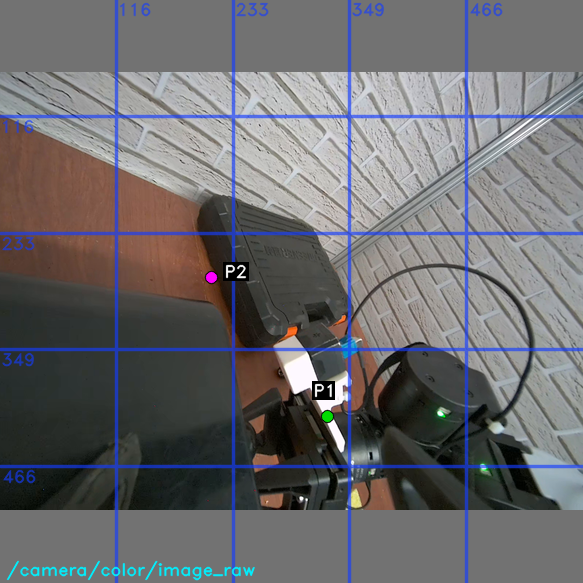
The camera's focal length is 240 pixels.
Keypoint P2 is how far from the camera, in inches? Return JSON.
{"answer_in": 17.2}
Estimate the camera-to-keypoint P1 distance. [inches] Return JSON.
{"answer_in": 8.0}
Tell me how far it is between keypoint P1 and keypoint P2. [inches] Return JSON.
{"answer_in": 12.4}
